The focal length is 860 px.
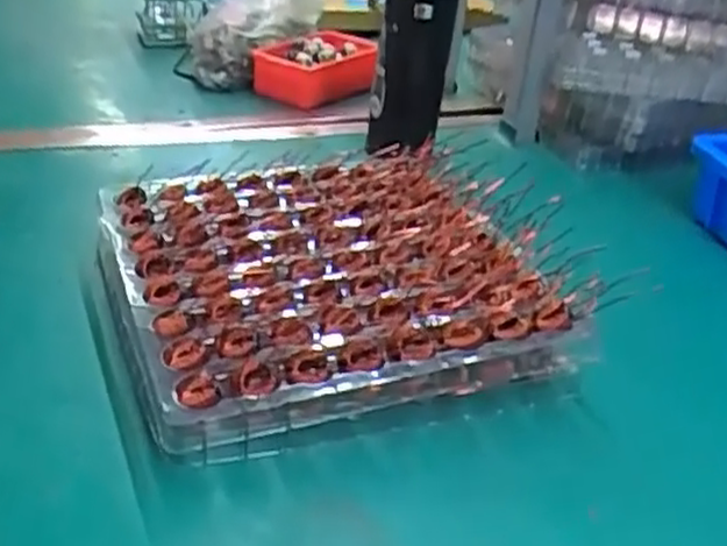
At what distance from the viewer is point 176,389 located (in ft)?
1.630

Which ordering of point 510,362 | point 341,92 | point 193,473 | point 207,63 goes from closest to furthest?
point 193,473 < point 510,362 < point 207,63 < point 341,92

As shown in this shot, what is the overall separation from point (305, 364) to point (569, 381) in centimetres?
18.9

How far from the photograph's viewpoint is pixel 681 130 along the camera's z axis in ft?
3.312

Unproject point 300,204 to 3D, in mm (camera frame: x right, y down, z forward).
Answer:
(-49, -53, 663)

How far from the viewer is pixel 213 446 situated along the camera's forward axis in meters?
0.487

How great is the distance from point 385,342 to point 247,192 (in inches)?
8.27

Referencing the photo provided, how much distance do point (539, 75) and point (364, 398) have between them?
24.78 inches

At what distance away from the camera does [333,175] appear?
713 mm

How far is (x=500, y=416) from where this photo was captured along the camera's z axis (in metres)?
0.575

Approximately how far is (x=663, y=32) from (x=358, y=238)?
2.022ft

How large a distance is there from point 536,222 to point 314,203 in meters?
0.166

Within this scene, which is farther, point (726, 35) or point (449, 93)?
point (449, 93)

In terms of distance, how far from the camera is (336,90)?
115.1 centimetres

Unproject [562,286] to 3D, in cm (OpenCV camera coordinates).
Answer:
(13.0, 0.9, 58.3)

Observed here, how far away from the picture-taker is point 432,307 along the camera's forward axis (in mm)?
567

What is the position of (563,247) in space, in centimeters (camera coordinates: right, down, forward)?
(13.9, -1.8, 61.6)

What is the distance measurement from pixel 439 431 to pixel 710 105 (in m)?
0.631

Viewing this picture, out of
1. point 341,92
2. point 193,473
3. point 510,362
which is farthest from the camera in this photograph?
point 341,92

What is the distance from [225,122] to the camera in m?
0.974

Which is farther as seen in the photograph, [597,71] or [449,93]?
[449,93]

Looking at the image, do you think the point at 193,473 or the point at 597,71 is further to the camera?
the point at 597,71

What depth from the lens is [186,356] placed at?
0.512m
